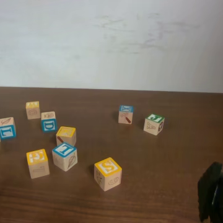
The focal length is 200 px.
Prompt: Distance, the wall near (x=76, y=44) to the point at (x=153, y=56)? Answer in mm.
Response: 226mm.

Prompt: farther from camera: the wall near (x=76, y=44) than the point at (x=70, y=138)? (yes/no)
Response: Yes.

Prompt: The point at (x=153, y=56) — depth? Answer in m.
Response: 0.603m.

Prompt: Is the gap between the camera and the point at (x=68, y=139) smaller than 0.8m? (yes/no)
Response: Yes.

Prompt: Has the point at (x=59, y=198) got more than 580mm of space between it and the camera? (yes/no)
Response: No.

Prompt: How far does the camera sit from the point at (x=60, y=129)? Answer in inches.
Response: 15.0in.

